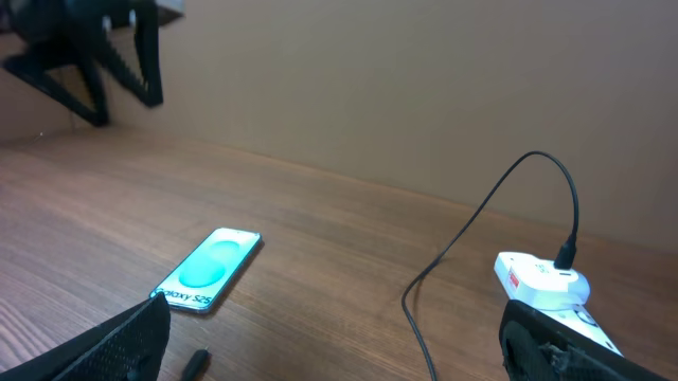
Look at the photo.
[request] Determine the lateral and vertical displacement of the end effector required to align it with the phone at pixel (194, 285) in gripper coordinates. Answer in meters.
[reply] 0.15 meters to the left and 0.17 meters down
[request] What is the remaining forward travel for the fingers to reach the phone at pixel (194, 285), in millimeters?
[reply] 218 millimeters
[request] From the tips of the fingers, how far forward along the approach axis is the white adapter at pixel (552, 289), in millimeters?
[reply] 187 millimeters
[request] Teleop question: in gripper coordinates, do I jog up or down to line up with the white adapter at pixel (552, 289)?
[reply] down
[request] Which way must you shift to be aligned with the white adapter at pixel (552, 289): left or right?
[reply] right
